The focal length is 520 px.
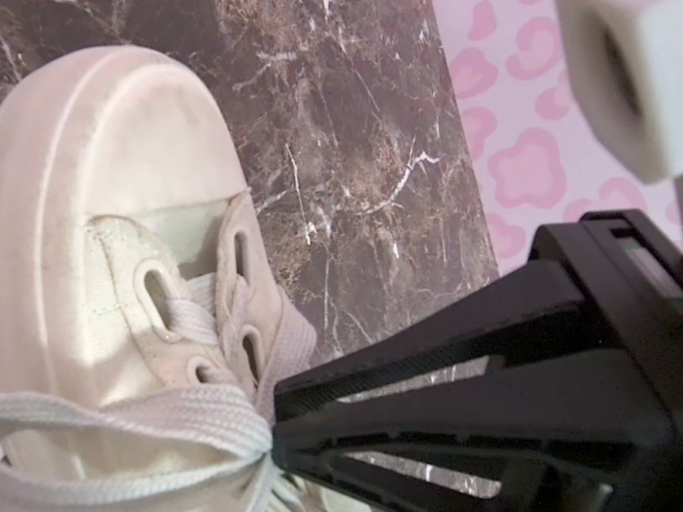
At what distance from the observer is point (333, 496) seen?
0.156 m

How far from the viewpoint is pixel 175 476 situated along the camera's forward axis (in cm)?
11.1

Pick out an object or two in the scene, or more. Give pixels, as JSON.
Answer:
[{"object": "lace crossing", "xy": [258, 437]}]

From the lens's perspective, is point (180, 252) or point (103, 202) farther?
point (180, 252)

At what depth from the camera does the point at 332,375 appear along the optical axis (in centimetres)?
14.9

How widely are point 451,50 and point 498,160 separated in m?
0.139

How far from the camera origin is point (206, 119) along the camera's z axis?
16.2 centimetres

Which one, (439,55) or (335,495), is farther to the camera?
(439,55)

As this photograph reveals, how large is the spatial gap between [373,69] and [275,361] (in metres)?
0.339

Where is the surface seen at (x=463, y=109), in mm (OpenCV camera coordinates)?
(137, -166, 736)

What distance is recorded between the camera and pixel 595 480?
4.65 inches

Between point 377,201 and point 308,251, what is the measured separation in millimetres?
120

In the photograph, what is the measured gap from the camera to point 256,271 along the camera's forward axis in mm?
175

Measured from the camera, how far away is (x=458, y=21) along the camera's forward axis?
28.21 inches

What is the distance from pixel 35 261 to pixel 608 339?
0.441 feet

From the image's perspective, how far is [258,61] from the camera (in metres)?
0.301

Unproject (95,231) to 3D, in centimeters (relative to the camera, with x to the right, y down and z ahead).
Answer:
(-6.3, -0.6, 12.5)

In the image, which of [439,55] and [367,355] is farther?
[439,55]
